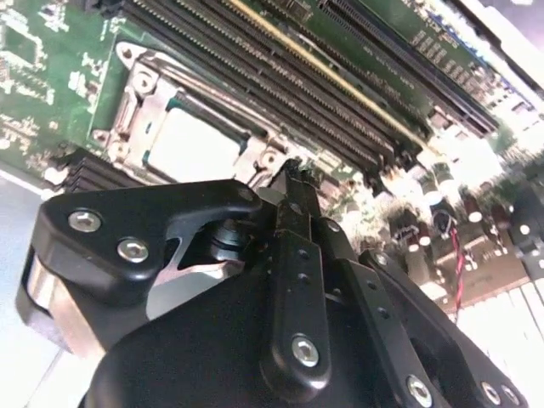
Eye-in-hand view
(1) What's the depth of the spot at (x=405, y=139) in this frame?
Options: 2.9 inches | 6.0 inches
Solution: 6.0 inches
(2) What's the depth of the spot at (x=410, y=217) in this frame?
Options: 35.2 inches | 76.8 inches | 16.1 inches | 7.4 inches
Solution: 7.4 inches
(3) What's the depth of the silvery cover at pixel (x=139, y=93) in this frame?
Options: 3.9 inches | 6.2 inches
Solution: 6.2 inches
